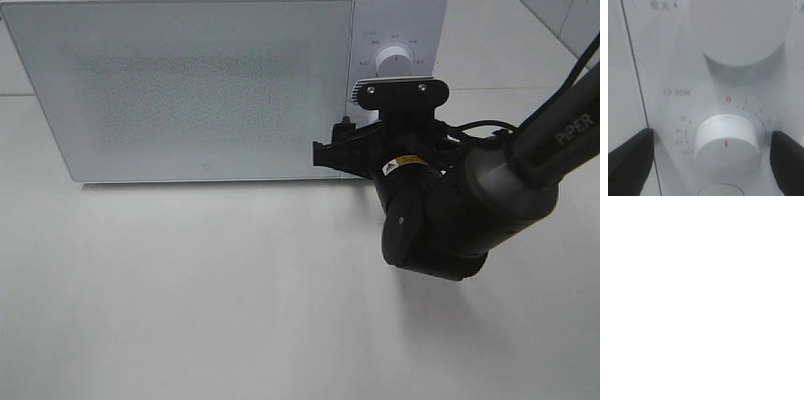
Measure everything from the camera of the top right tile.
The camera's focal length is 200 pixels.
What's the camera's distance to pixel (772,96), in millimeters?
~104 mm.
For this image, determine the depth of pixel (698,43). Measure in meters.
~0.074 m.
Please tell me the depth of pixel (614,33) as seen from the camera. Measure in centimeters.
~8.9 cm.
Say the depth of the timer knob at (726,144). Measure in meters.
~0.103 m.
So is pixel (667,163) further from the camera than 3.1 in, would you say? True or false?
True.
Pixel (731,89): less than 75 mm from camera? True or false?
False.
